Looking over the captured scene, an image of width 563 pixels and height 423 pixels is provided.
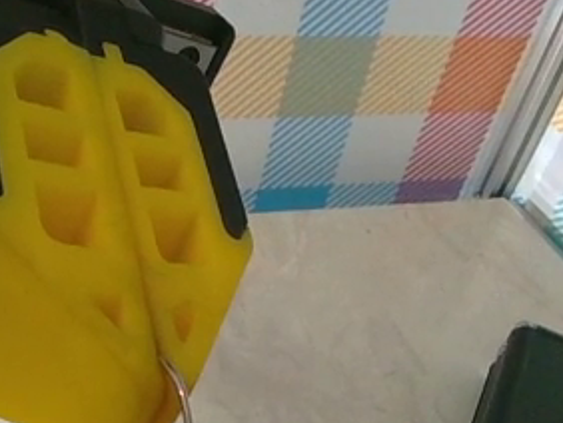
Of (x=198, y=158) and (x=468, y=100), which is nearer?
(x=198, y=158)

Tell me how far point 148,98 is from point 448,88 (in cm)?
78.0

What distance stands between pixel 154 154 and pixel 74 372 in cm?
4.1

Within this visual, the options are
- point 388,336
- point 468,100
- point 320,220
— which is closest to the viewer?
point 388,336

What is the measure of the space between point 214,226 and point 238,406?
0.49m

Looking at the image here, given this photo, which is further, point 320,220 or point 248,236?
point 320,220

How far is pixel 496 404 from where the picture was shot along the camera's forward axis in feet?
1.85

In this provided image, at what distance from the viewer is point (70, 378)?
10.1 centimetres

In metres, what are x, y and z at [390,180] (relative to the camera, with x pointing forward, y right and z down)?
(0.934, 0.120, -0.034)

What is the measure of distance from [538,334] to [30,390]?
0.58 meters

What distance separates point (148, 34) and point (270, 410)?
1.600 feet

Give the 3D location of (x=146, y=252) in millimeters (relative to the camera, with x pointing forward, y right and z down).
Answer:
(112, -19, 6)

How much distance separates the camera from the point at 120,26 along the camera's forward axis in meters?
0.14

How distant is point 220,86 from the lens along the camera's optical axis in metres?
0.77

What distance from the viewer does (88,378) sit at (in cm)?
10.1

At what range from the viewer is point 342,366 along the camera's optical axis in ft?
2.14

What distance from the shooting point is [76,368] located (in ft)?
0.33

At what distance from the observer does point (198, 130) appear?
0.448ft

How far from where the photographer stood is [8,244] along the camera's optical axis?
9.7cm

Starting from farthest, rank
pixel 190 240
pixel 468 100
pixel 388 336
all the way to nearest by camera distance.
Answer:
pixel 468 100, pixel 388 336, pixel 190 240

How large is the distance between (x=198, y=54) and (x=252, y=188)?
26.85 inches

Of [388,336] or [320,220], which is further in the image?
[320,220]

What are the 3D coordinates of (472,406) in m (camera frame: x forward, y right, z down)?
(0.647, 0.150, 0.156)
